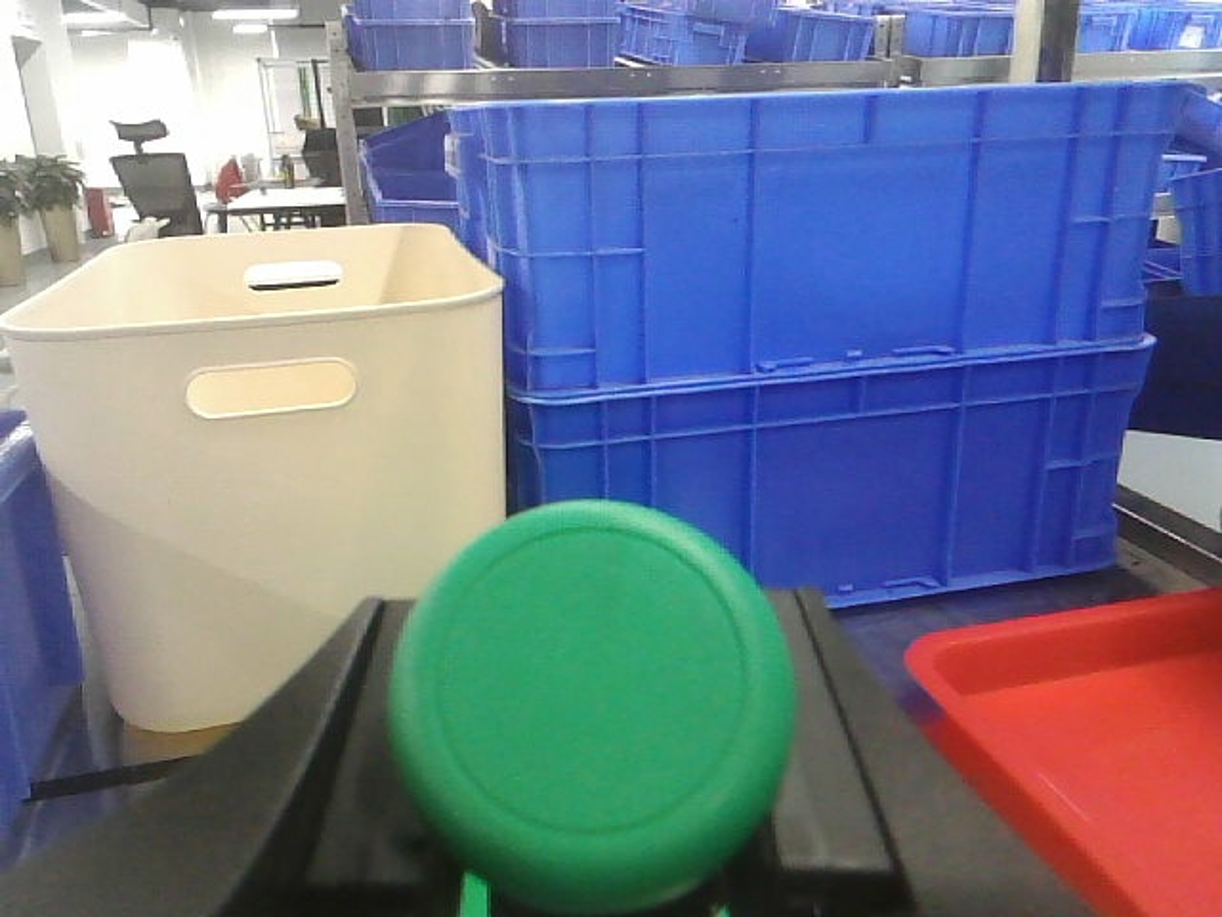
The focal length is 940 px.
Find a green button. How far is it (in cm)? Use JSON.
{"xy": [594, 698], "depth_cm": 7.8}
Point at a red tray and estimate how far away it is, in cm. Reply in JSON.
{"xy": [1096, 736], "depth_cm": 48.8}
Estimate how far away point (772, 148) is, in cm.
52.1
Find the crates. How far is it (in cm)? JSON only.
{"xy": [821, 325], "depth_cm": 56.0}
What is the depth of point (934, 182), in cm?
54.6
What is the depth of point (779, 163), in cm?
52.5
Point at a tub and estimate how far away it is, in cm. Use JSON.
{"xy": [247, 516], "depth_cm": 47.9}
